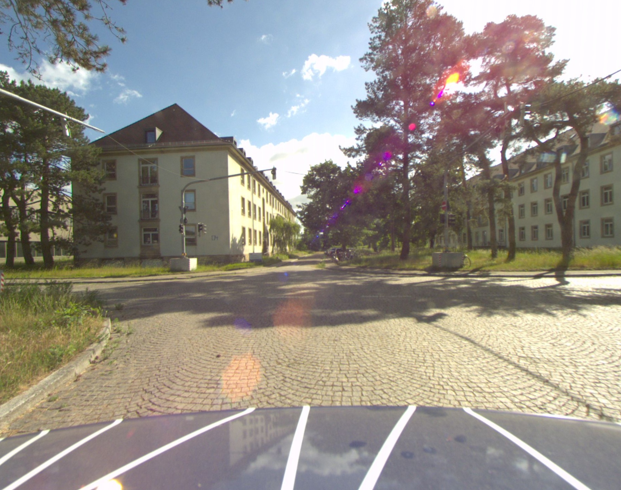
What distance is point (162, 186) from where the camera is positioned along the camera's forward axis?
3171 cm

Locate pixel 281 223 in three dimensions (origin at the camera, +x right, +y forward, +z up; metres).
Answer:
(-4.70, 50.08, 3.45)

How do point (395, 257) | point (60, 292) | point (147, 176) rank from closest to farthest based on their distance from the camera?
point (60, 292)
point (395, 257)
point (147, 176)

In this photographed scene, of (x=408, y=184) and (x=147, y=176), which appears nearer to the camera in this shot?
(x=408, y=184)

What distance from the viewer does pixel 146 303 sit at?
9985mm

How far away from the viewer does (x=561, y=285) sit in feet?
41.0

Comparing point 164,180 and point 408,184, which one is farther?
point 164,180

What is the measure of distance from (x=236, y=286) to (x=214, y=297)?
3332mm

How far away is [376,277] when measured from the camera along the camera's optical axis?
17.7 m

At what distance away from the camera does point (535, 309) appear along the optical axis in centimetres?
812

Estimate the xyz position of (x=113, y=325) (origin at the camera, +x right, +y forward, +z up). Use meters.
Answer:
(-4.59, 7.17, -1.87)

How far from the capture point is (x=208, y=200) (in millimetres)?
31459

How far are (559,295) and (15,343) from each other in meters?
13.7

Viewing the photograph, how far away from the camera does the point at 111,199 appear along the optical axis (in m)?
35.7

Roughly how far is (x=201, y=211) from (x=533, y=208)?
46.5 metres

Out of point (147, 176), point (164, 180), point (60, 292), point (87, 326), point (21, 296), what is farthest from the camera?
point (147, 176)

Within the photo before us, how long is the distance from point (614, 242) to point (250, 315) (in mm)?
42427

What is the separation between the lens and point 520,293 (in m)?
10.7

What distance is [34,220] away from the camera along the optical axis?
25.2 metres

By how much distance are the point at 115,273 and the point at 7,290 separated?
12.6 meters

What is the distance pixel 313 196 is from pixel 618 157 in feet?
110

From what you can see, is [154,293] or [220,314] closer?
[220,314]

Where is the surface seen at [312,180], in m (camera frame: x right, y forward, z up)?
(0.17, 39.16, 8.06)
